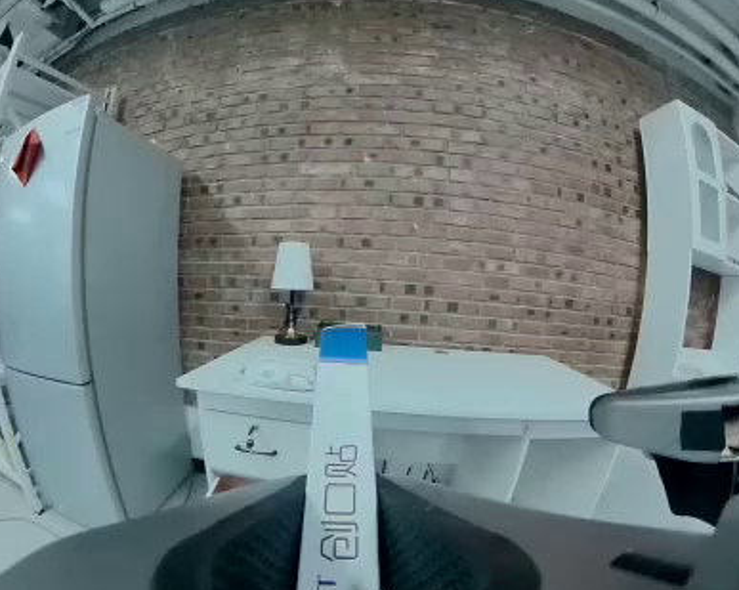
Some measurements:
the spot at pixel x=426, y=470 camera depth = 113.7cm
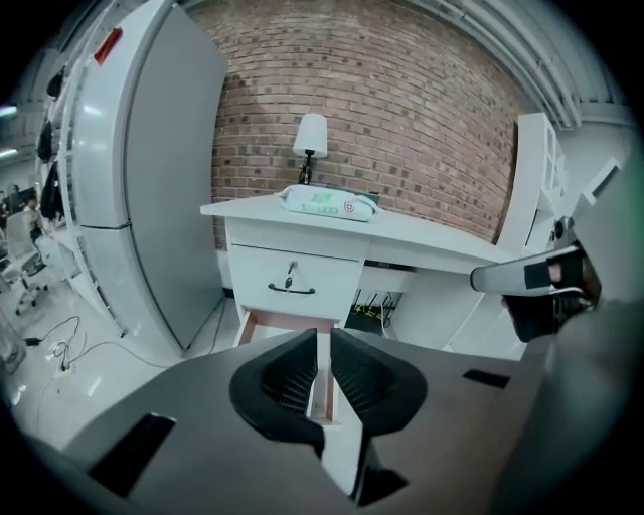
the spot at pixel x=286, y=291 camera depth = 36.2cm
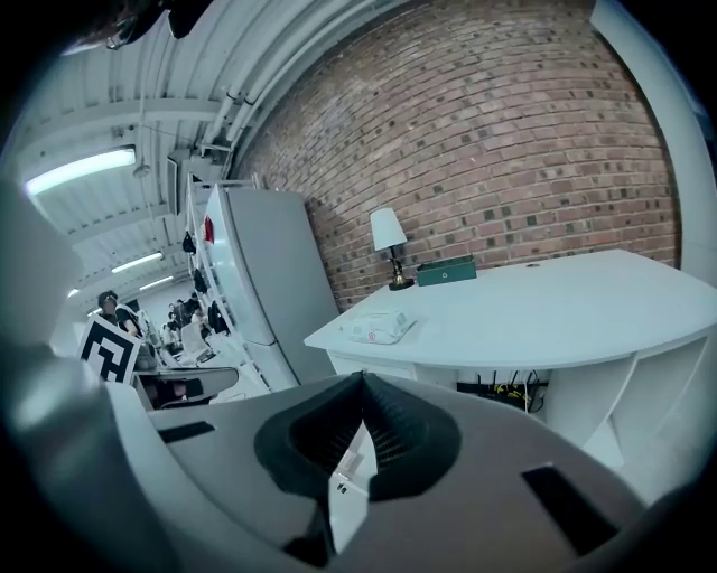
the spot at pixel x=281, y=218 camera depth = 94.2cm
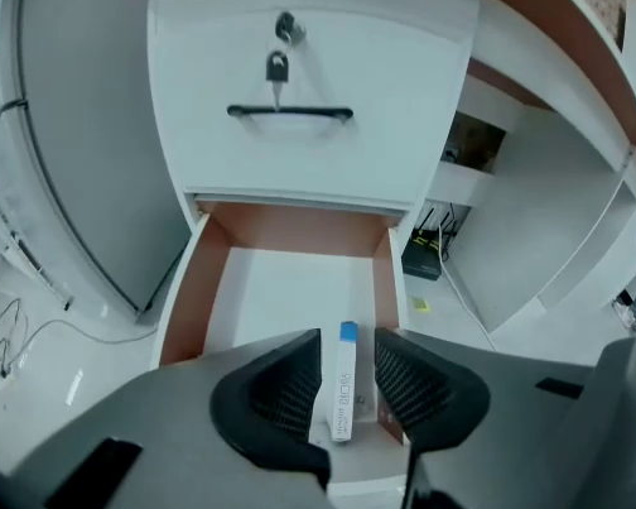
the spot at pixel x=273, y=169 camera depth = 19.9cm
